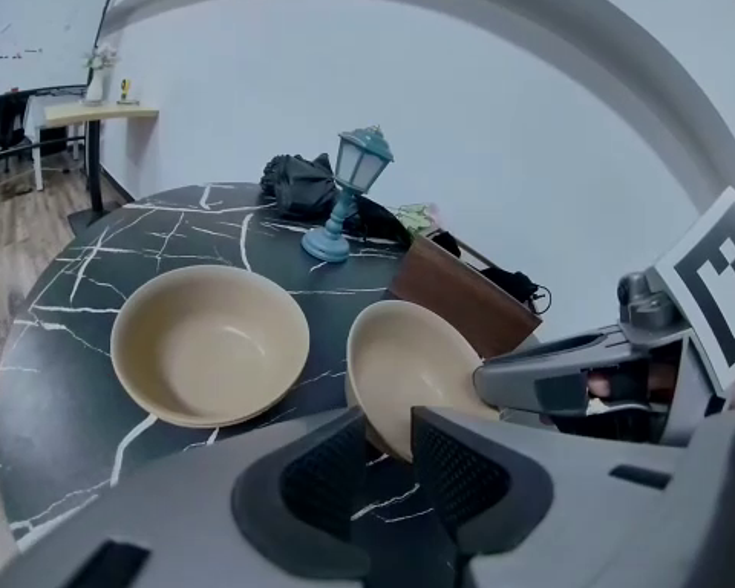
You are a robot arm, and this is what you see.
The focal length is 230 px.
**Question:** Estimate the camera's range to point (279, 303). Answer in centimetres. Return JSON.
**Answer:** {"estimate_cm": 16.9}

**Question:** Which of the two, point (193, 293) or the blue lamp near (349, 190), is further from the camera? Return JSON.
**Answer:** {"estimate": "blue lamp near (349, 190)"}

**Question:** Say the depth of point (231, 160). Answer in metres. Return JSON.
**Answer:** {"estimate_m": 0.733}

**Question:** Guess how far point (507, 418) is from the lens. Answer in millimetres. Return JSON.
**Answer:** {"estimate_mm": 227}

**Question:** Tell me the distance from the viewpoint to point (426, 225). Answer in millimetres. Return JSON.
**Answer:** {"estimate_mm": 467}

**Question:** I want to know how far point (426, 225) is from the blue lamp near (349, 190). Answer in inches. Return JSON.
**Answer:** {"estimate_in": 9.1}

